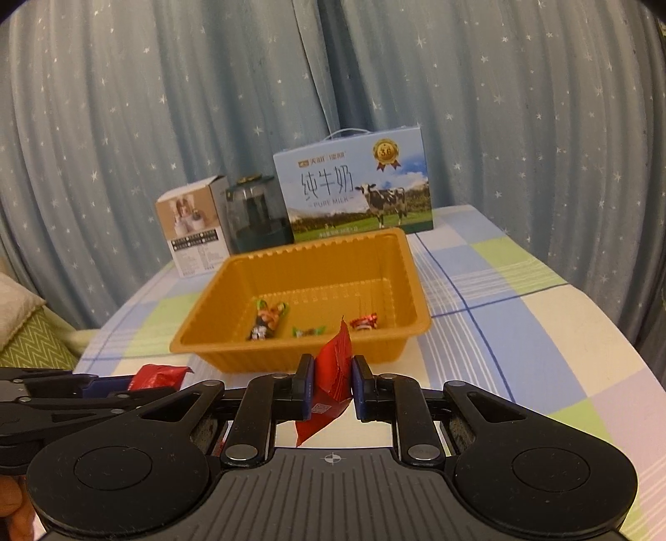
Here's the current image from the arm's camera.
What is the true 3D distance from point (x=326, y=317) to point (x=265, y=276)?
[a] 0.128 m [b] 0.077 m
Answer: a
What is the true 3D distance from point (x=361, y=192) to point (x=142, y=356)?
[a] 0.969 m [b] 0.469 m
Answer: b
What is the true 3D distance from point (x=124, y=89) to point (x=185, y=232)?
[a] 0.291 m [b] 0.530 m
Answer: b
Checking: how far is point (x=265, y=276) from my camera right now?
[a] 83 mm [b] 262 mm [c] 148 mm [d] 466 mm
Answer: d
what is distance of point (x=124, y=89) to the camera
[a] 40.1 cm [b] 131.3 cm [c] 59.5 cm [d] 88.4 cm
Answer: c
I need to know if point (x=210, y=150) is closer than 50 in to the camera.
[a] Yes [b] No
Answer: a
